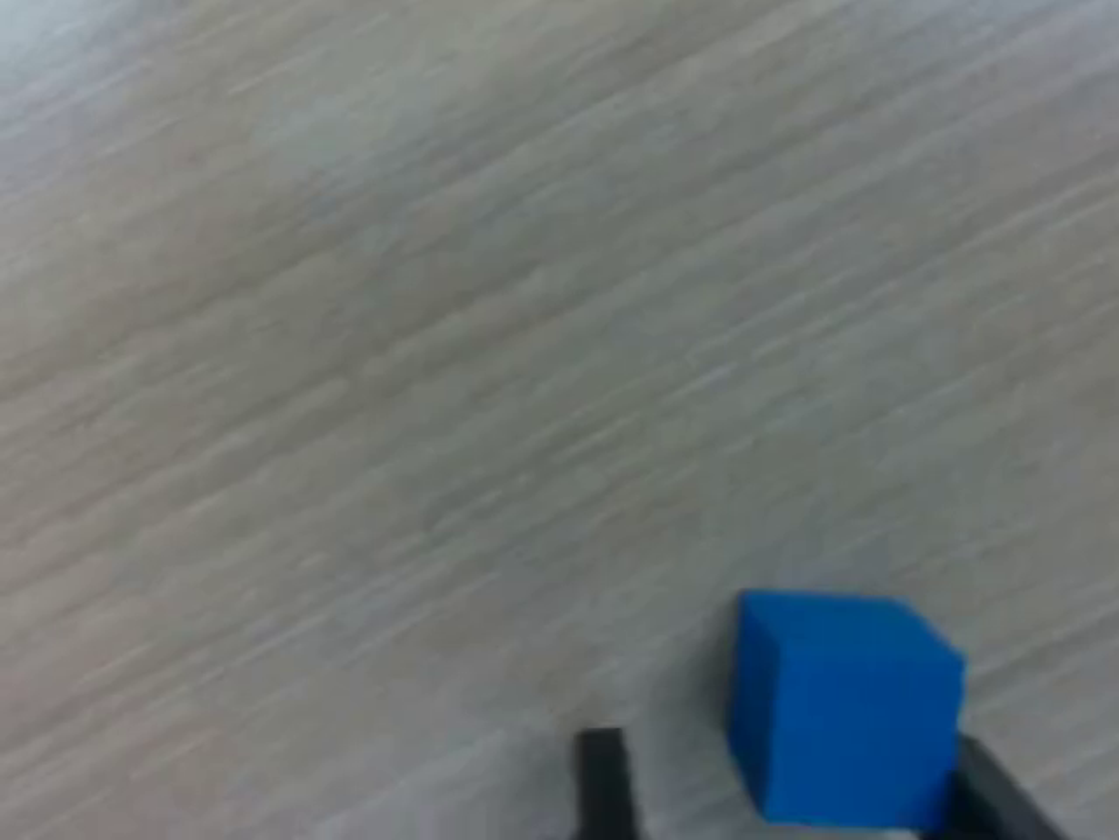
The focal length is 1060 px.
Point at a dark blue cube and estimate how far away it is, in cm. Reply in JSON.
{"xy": [848, 686], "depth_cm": 14.3}
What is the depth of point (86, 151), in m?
0.151
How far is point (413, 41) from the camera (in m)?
0.151
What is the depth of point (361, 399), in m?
0.158
